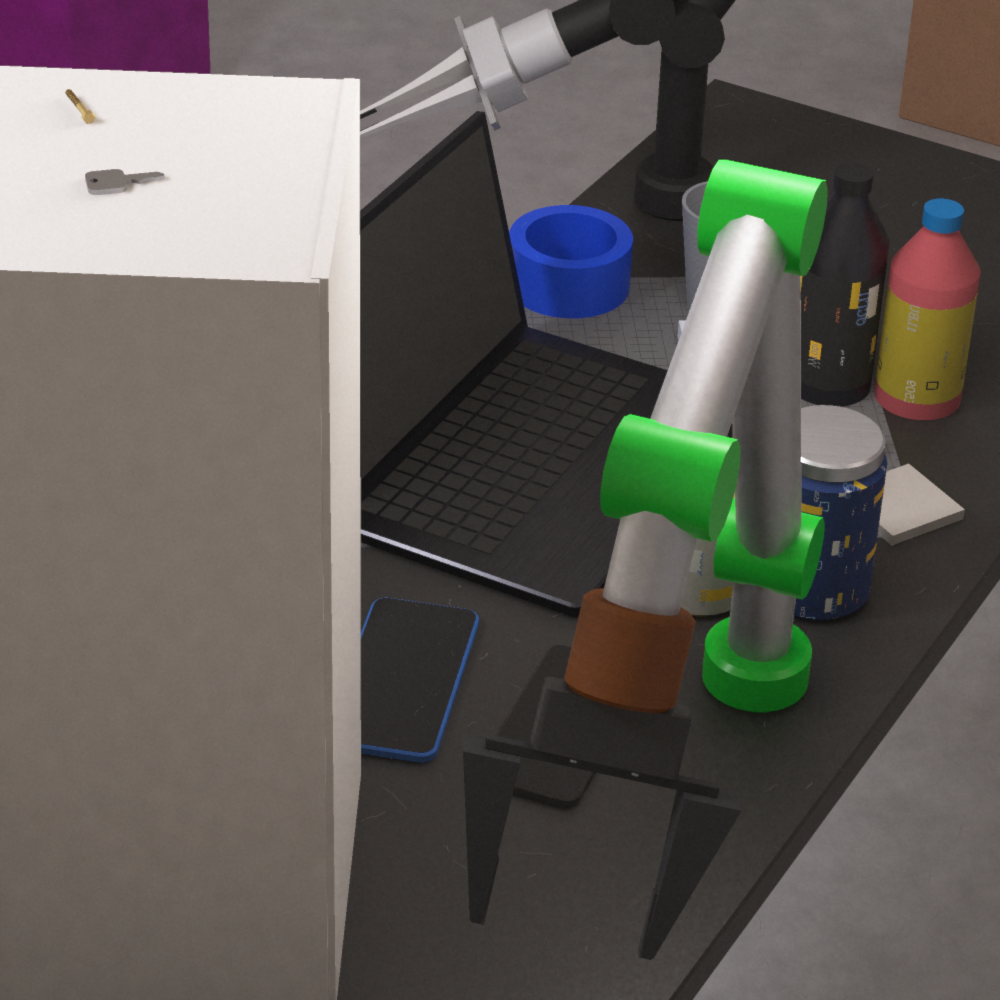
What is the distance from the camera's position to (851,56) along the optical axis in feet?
14.491

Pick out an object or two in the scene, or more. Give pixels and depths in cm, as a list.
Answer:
- key [116,180]: 140.0 cm

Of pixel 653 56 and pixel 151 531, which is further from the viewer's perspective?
pixel 653 56

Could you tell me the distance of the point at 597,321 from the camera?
88.86 inches

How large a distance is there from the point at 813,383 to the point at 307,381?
863mm

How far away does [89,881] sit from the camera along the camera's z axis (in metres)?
1.573

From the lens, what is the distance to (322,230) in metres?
1.370

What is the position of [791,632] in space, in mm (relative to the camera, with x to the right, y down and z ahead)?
(197, 90, 1860)

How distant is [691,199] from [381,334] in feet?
1.108

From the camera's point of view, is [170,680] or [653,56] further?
[653,56]

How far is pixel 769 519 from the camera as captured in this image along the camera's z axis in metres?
1.761

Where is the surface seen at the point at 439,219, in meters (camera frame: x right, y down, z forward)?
(-0.046, -0.214, 2.093)

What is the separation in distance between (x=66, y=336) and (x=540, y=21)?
102.1cm

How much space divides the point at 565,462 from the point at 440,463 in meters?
0.094

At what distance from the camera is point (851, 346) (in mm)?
2133

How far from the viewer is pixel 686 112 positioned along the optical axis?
2.344 m

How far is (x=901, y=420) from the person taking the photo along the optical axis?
215.4 centimetres

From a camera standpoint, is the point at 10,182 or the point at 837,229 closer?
the point at 10,182
